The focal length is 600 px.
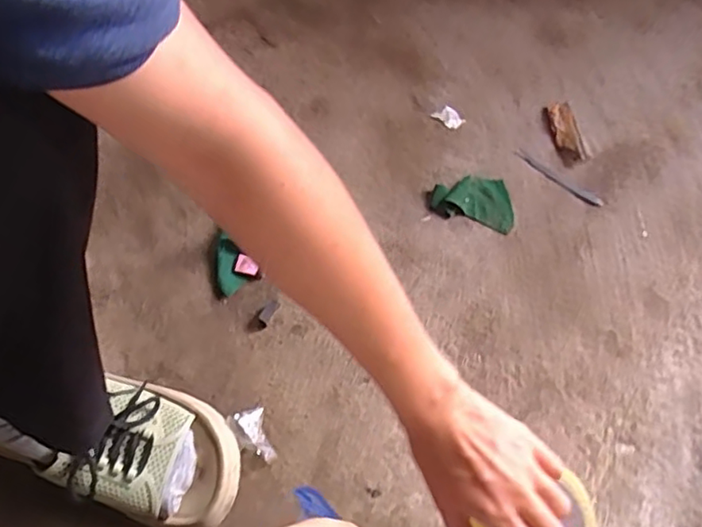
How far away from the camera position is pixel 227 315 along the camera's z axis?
58.9 cm

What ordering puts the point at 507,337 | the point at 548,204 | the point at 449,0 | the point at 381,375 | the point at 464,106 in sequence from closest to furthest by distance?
the point at 381,375 < the point at 507,337 < the point at 548,204 < the point at 464,106 < the point at 449,0

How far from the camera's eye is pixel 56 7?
17.6cm

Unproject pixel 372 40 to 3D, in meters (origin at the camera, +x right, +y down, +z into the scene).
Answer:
(0.028, -0.290, 0.777)

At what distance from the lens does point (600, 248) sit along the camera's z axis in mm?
634

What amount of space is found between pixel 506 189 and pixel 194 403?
39.4cm

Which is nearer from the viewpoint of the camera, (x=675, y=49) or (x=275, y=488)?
(x=275, y=488)

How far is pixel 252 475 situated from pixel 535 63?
598 mm

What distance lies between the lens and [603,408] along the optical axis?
1.819 feet

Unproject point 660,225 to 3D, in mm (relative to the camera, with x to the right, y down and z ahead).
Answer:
(336, -42, 650)

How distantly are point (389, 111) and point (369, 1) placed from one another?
178 mm

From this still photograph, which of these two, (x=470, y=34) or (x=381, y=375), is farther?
(x=470, y=34)

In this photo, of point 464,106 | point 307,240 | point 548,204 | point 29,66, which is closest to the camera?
point 29,66

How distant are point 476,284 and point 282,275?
341 mm

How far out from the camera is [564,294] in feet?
1.993

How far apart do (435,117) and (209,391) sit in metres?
0.406

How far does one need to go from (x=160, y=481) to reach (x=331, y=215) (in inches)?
12.03

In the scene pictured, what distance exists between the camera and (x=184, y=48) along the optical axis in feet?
0.748

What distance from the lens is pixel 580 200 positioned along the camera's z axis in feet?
2.165

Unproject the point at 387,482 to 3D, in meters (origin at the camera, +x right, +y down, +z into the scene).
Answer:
(0.032, 0.190, 0.518)

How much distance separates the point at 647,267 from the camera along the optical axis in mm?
624

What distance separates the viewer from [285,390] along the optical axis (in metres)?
0.556

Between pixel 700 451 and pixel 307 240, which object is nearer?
pixel 307 240
